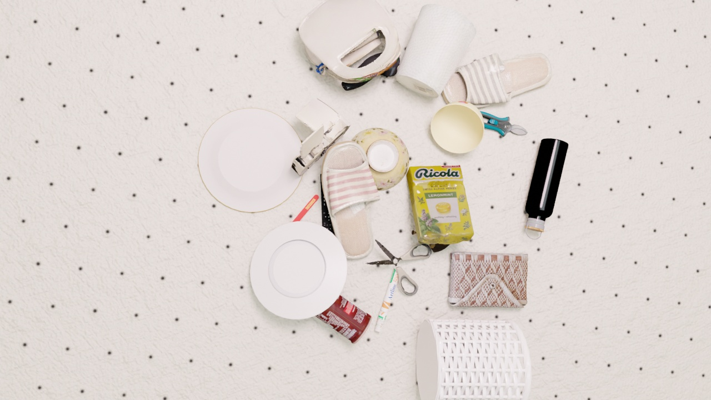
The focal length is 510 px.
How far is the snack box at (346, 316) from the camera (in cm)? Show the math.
Edges: (329, 307), (364, 332)
Physical size across the line of sight ≈ 9.2 cm
Size in the image = √((364 − 329)² + (332 − 307)²) = 43 px
Depth = focal length × physical size ÷ size in the image = 510 × 9.2 ÷ 43 = 109.1 cm
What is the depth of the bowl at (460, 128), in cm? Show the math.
Edges: (429, 128), (484, 128)
Physical size across the line of sight ≈ 12.2 cm
Size in the image = 484 − 429 = 55 px
Depth = focal length × physical size ÷ size in the image = 510 × 12.2 ÷ 55 = 113.1 cm
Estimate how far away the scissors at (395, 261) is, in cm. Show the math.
Edges: (366, 263), (415, 282)
Physical size across the line of sight ≈ 11.6 cm
Size in the image = √((415 − 366)² + (282 − 263)²) = 53 px
Depth = focal length × physical size ÷ size in the image = 510 × 11.6 ÷ 53 = 111.6 cm
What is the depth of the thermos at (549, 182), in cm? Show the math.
Edges: (555, 138), (532, 238)
Physical size across the line of sight ≈ 23.6 cm
Size in the image = √((555 − 532)² + (238 − 138)²) = 103 px
Depth = focal length × physical size ÷ size in the image = 510 × 23.6 ÷ 103 = 116.9 cm
